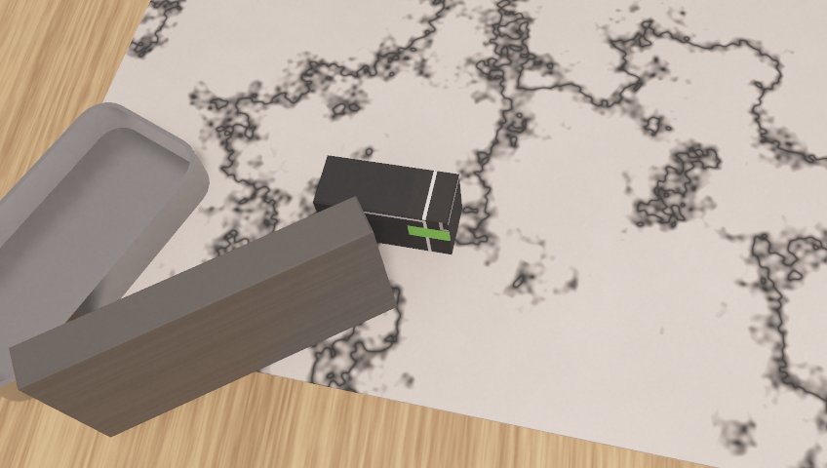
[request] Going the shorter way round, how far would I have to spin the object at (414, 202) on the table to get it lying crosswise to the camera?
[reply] 13°
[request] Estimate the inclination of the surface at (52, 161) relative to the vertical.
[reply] 0°
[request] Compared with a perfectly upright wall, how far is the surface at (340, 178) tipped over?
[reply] 90°
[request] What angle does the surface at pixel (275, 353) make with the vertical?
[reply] 0°
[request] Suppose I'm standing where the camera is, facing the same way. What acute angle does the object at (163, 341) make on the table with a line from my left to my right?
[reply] 24°
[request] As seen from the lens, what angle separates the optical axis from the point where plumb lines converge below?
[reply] 27°
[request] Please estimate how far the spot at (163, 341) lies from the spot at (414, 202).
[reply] 12 cm
